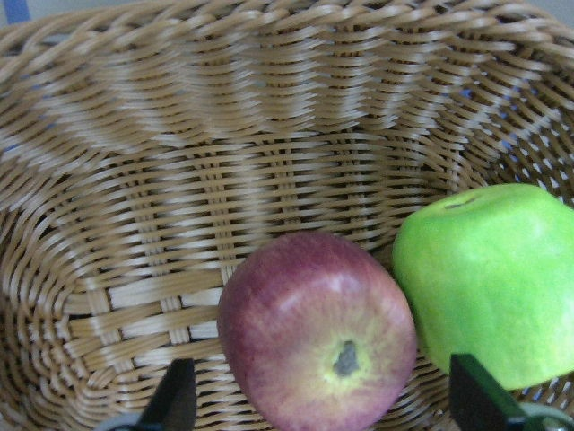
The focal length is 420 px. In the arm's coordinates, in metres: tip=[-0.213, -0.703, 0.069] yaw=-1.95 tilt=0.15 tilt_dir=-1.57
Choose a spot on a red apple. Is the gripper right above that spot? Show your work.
Red apple: at (316, 325)
Where the gripper would land: (319, 365)
Error right in the image ~ -0.004 m
Error up in the image ~ 0.022 m
Image right, in the arm's axes = (cos(yaw), sin(yaw)) = (cos(-1.95), sin(-1.95)) = (-0.370, -0.929)
Image up, in the arm's axes = (-sin(yaw), cos(yaw)) = (0.929, -0.370)
Move = error right * image right + error up * image up = -0.004 * (-0.370, -0.929) + 0.022 * (0.929, -0.370) = (0.022, -0.004) m
Goal = tip + move = (-0.213, -0.703) + (0.022, -0.004) = (-0.191, -0.707) m
Distance to move = sqrt(0.022**2 + (-0.004)**2) = 0.022 m
Lined up (within 0.02 m)? 0.022 >= 0.02, so no
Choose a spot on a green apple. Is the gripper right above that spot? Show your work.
Green apple: at (482, 258)
Where the gripper would land: (319, 365)
Error right in the image ~ 0.061 m
Error up in the image ~ 0.042 m
Image right, in the arm's axes = (cos(yaw), sin(yaw)) = (cos(-1.95), sin(-1.95)) = (-0.370, -0.929)
Image up, in the arm's axes = (-sin(yaw), cos(yaw)) = (0.929, -0.370)
Move = error right * image right + error up * image up = 0.061 * (-0.370, -0.929) + 0.042 * (0.929, -0.370) = (0.016, -0.072) m
Goal = tip + move = (-0.213, -0.703) + (0.016, -0.072) = (-0.197, -0.775) m
Distance to move = sqrt(0.016**2 + (-0.072)**2) = 0.074 m
Lined up (within 0.02 m)? 0.074 >= 0.02, so no
